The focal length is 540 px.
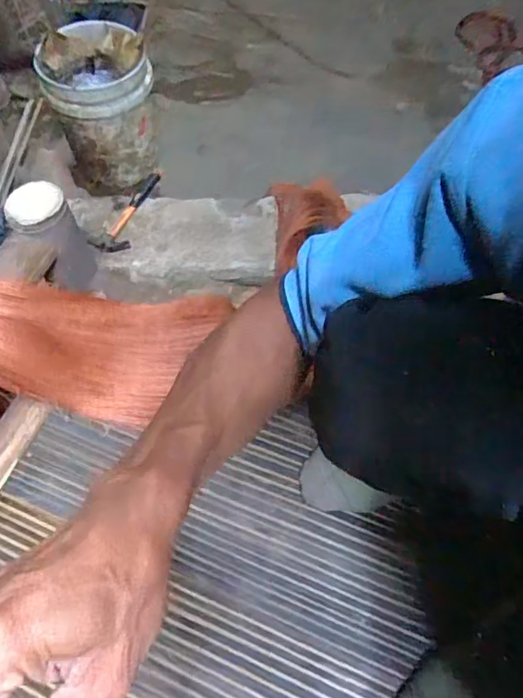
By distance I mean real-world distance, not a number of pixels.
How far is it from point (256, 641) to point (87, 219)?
0.947 m

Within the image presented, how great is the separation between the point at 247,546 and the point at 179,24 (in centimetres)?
202.0

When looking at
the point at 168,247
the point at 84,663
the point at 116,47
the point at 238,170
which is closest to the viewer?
the point at 84,663

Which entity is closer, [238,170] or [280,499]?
[280,499]

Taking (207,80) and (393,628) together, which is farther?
(207,80)

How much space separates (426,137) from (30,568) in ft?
6.620

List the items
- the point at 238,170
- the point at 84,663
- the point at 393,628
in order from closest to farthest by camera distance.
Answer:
the point at 84,663
the point at 393,628
the point at 238,170

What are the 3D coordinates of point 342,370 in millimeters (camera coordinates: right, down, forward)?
(52, 14, 344)

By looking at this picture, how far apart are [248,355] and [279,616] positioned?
0.377 meters

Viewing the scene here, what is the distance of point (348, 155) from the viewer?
1.974 metres

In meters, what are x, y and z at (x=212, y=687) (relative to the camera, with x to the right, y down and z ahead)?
(-0.052, 0.362, 0.577)

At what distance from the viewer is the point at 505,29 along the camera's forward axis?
81.28 inches

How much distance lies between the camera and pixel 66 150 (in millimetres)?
1576

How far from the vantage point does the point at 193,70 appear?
202.8 centimetres

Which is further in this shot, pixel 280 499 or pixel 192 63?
pixel 192 63

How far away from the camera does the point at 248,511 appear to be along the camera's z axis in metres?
0.661

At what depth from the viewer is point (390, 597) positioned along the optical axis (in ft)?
1.993

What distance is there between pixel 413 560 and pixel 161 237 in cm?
86.4

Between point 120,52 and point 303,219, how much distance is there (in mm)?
665

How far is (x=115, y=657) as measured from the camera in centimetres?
22.5

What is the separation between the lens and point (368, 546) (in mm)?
636

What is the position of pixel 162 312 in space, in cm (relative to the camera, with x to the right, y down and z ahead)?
(-13.9, -5.1, 75.5)

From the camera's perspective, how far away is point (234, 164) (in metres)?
1.938
